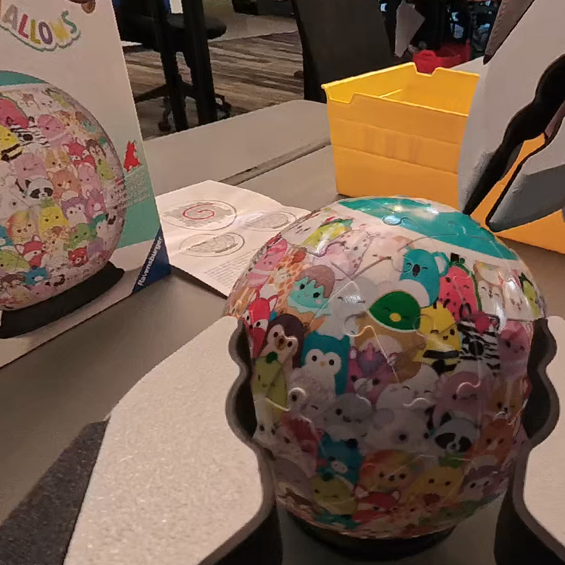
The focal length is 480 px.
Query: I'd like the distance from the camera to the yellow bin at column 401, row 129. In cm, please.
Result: 44.5
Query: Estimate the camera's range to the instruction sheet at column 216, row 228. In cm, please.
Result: 45.4
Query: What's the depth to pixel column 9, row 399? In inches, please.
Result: 11.2
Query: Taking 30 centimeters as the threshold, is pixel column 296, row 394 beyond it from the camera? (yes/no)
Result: no
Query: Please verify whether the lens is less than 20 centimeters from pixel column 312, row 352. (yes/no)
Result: yes
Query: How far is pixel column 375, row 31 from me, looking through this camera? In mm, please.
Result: 1563
